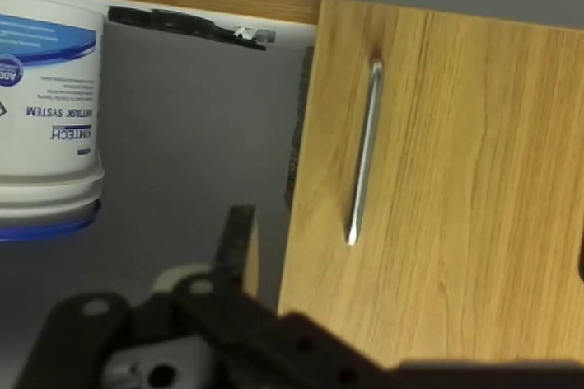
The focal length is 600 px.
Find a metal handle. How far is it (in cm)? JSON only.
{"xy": [365, 150], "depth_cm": 32.9}
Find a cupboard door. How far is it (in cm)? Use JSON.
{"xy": [509, 166], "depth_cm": 34.1}
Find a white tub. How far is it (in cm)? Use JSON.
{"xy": [40, 98], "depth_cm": 47.1}
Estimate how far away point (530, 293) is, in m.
0.34
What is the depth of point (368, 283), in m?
0.34
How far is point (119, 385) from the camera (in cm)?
10.6
